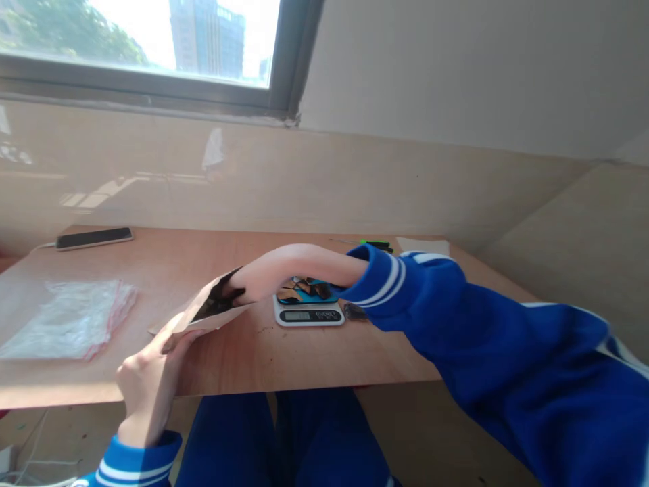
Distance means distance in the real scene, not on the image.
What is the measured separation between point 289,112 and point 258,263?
0.479 metres

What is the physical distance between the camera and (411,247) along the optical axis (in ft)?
2.667

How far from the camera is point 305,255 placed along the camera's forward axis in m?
0.188

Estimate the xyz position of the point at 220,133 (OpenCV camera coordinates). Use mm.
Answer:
(-539, -774, 1049)

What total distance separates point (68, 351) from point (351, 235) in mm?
710

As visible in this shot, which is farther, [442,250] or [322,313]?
[442,250]

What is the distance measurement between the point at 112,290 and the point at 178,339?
0.218 meters

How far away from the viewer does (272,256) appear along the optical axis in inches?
7.76

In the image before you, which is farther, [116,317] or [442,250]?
[442,250]

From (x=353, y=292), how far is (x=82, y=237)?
68.7cm

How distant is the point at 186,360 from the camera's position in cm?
29.1

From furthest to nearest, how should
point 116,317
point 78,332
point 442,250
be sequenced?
1. point 442,250
2. point 116,317
3. point 78,332

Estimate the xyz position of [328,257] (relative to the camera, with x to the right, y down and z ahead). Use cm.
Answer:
(0.2, 1.7, 19.3)

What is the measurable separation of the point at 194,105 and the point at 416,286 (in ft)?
1.865

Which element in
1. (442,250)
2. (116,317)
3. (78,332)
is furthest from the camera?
(442,250)

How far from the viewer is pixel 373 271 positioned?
0.599ft

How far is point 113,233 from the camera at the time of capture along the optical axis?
0.475 m

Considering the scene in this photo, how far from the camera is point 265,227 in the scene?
638mm

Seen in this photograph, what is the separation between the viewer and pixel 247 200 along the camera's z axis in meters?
0.628

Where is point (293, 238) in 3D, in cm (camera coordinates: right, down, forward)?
(-9.8, -1.9, 67.0)

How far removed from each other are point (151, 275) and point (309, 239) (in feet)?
1.495

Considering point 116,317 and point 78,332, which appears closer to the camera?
point 78,332

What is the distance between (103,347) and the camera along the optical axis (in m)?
0.250
